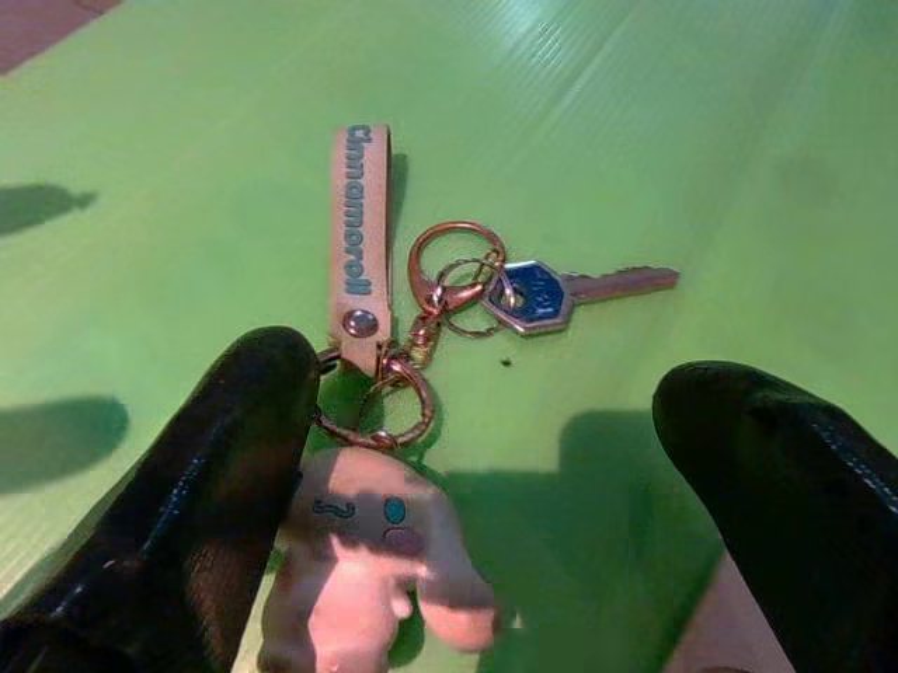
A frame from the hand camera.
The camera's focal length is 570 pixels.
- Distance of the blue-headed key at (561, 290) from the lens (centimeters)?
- ~12.8 cm
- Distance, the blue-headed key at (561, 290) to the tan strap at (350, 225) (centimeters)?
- ~5.1 cm
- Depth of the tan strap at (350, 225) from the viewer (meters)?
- ~0.132 m
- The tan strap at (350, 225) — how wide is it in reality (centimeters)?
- ~1.3 cm
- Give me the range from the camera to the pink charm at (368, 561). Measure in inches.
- ~3.5 in
